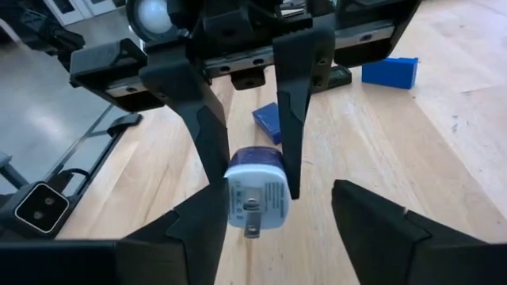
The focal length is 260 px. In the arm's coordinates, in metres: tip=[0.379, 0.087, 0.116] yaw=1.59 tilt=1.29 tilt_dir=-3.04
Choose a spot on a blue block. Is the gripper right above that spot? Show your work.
Blue block: at (391, 72)
Spot straight below the gripper: (279, 186)
Gap right in the image: about 0.141 m
Gap up in the image: about 0.228 m
Image right, in the arm's axes = (cos(yaw), sin(yaw)) = (cos(1.59), sin(1.59)) = (-0.019, 1.000)
Image up, in the arm's axes = (-sin(yaw), cos(yaw)) = (-1.000, -0.019)
Move = gap right * image right + gap up * image up = 0.141 * (-0.019, 1.000) + 0.228 * (-1.000, -0.019) = (-0.231, 0.137) m
New position = tip + move = (0.379, 0.087) + (-0.231, 0.137) = (0.148, 0.224) m
Length of the move = sqrt((-0.231)^2 + 0.137^2) = 0.269 m
Lined up (within 0.02 m)? 0.269 >= 0.02, so no
